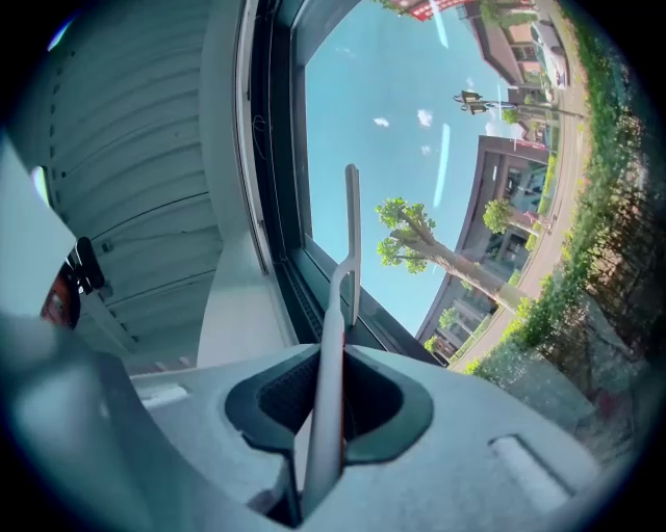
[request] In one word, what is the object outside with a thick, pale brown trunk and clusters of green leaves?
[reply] Tree
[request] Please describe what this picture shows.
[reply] A fisheye view shows a gripper holding a long, pale tool beside a window, with trees, buildings and a blue sky visible outside.
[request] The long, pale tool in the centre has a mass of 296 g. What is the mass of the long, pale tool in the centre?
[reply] 296 g
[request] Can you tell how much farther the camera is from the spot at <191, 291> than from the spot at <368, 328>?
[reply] 973 mm
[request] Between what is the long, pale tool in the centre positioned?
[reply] The black gripper jaws
